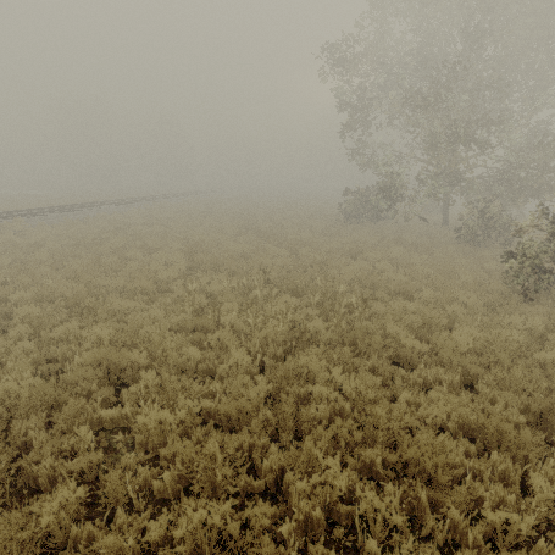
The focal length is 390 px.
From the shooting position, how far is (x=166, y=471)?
15.1 feet

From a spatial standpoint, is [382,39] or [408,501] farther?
[382,39]

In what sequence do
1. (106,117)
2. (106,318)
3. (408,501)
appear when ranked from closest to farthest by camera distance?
(408,501)
(106,318)
(106,117)

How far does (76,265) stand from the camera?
43.9ft

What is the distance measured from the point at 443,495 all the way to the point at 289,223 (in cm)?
2066

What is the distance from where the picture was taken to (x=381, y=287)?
37.7 ft

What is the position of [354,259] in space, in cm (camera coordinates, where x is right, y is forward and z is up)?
(330, 1632, 77)

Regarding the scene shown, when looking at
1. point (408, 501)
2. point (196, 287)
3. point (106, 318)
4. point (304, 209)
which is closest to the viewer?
point (408, 501)

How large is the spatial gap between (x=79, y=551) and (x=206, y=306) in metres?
6.54

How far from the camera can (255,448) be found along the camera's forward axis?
5.17 metres

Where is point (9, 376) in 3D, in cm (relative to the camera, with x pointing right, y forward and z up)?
(-425, 663, -158)

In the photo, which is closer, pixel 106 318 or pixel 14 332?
pixel 14 332

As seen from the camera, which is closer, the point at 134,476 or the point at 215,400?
the point at 134,476

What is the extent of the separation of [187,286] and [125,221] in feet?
49.5

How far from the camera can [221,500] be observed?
4213 millimetres

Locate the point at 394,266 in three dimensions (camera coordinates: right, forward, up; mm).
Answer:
(4556, 14750, 421)

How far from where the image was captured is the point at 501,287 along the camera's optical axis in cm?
1100

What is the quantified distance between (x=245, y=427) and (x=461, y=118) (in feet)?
64.4

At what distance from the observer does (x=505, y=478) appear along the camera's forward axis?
4502mm

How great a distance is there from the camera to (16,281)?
36.8 feet

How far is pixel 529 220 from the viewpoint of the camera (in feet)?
37.3
